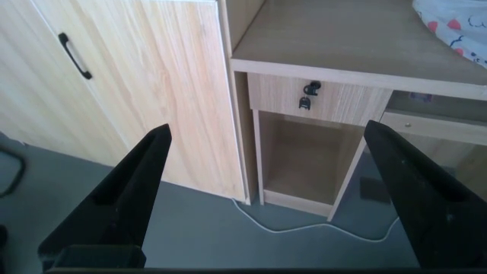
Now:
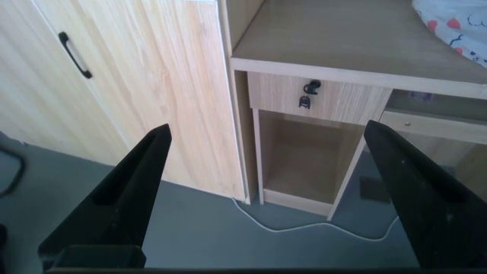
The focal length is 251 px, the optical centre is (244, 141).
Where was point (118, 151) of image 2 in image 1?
[118, 152]
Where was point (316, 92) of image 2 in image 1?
[316, 93]
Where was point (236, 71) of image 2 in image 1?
[236, 72]
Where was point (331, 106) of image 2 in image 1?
[331, 107]
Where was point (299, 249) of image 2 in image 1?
[299, 250]
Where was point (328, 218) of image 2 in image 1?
[328, 219]
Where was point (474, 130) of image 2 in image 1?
[475, 131]
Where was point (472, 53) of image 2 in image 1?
[473, 54]
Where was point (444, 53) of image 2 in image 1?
[445, 54]
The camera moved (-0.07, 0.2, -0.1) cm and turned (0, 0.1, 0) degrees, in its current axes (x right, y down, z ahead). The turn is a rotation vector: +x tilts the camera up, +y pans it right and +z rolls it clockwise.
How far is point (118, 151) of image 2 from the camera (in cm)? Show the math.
In image 1: (118, 152)
Lens distortion: small
Without the rotation = (118, 152) rotated by (0, -0.1, 0) degrees = (117, 152)
Parallax in x = 117 − 118 = -1 px, too small to triangulate
Depth ≈ 94.0 cm
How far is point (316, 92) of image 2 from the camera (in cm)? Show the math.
In image 1: (316, 93)
Lens distortion: small
Without the rotation = (316, 93) rotated by (0, -0.1, 0) degrees = (316, 93)
Parallax in y = 93 − 92 = 1 px, too small to triangulate
Depth ≈ 51.4 cm
